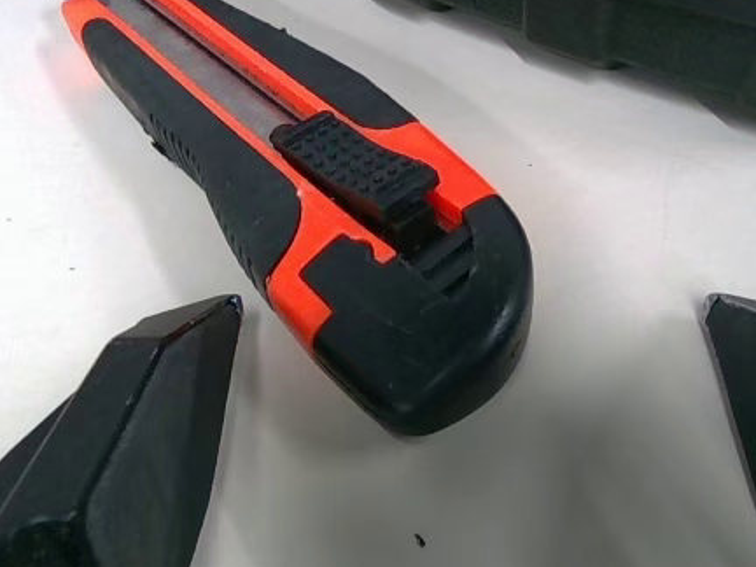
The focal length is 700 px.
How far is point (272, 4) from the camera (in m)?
0.178
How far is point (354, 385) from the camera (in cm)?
9.2
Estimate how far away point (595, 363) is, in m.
0.103
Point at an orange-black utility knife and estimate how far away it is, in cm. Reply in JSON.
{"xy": [387, 254], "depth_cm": 9.9}
